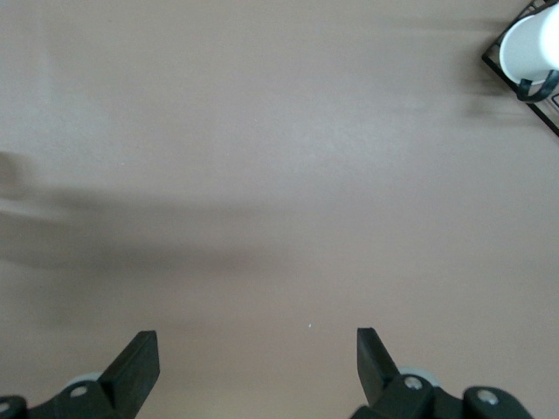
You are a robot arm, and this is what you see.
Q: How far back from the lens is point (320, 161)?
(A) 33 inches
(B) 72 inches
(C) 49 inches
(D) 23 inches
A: D
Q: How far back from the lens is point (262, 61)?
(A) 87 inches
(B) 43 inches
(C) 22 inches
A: C
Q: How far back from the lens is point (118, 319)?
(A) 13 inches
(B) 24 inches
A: B
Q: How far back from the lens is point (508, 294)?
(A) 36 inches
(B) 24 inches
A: B
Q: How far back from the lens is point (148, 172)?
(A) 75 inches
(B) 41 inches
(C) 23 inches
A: C
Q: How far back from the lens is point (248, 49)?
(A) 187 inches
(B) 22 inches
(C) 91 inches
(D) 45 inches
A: B
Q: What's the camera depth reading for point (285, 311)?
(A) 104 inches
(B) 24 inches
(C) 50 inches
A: B
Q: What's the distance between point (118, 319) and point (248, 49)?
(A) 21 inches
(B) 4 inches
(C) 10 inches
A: A
